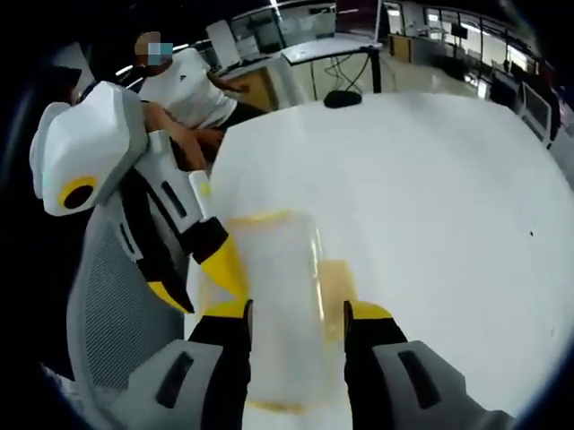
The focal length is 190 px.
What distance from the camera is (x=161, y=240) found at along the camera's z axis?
0.14m

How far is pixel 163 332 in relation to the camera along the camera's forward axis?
0.20m

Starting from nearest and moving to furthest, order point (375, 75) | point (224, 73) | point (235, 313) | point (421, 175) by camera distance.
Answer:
point (235, 313) → point (421, 175) → point (375, 75) → point (224, 73)

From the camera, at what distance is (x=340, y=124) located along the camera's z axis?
360 millimetres

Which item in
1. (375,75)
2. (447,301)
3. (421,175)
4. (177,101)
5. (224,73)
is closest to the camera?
(447,301)

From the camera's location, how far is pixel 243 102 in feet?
3.19

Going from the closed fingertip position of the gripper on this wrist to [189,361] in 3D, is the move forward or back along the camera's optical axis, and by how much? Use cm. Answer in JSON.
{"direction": "back", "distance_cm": 8.3}

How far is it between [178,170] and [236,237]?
18.7cm

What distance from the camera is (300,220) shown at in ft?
0.84

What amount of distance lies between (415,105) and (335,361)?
1.841 ft

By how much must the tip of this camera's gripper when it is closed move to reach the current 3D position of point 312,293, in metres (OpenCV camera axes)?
(0.009, 0.029, 0.073)

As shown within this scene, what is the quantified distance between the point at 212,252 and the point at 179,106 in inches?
37.22

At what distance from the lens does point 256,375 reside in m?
0.16

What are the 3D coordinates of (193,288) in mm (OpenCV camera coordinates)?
(-151, 107, 241)

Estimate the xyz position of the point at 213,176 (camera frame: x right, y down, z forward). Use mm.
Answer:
(-173, -89, 376)

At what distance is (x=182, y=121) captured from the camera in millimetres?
758

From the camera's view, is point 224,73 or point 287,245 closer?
point 287,245

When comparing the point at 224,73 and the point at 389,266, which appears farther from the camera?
the point at 224,73

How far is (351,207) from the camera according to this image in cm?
24.7

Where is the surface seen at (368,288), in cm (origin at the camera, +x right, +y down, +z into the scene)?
(8.0, 7.8, 18.6)

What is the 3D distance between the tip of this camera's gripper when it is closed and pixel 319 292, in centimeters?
7.8

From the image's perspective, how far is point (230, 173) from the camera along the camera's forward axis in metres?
0.36

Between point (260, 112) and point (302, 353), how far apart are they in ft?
3.80

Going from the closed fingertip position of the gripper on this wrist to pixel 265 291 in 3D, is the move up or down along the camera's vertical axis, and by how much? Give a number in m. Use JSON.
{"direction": "down", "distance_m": 0.034}

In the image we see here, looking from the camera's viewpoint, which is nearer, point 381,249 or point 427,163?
point 381,249

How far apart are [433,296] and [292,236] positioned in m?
0.19

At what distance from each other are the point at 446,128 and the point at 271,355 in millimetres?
521
